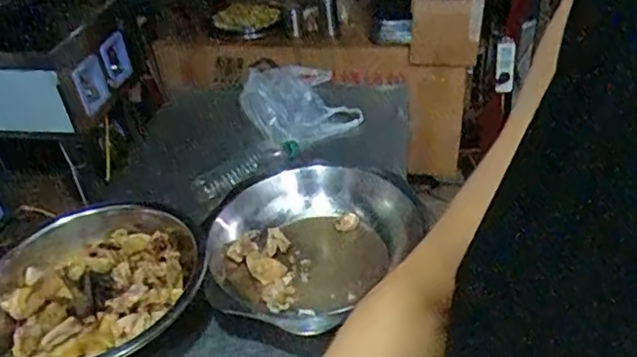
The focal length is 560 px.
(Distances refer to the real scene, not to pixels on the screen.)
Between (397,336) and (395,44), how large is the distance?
69.23 inches

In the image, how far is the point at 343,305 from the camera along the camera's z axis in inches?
32.14

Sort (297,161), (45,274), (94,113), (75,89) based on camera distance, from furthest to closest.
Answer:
(94,113)
(75,89)
(297,161)
(45,274)

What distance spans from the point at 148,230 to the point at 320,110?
1.849ft

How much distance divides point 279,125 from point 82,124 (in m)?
1.090

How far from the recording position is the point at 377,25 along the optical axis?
2.011 meters

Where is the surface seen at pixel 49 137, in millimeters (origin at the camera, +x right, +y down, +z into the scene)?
(-926, -142, 1944)

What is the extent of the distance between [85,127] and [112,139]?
0.386m

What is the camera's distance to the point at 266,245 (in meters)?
0.938

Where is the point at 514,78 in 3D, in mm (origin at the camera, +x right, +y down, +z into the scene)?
(717, -365, 2047)

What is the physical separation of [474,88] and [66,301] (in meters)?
1.660

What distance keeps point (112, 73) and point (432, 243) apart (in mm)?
2056

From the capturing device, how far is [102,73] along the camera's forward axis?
2.115m

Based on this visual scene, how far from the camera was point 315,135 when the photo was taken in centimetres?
122.9

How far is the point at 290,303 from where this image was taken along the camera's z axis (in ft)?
2.752

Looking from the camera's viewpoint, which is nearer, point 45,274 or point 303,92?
point 45,274

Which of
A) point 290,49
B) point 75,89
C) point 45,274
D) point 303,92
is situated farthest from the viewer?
point 290,49

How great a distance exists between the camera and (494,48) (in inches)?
81.98

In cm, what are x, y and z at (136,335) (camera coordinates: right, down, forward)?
(-24.2, 20.9, 74.8)

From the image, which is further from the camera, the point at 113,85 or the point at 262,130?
the point at 113,85

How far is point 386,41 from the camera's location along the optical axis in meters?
2.023

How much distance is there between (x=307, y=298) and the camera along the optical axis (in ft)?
2.803

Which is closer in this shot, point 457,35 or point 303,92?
point 303,92
